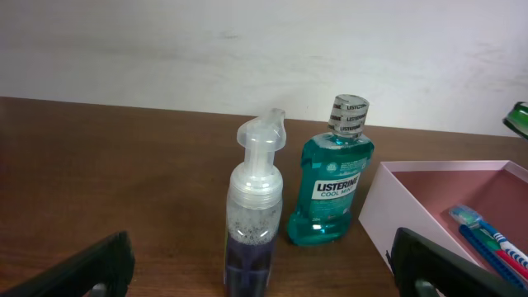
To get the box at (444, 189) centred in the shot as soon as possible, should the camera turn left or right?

right

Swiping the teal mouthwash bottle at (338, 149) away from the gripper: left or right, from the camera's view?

right

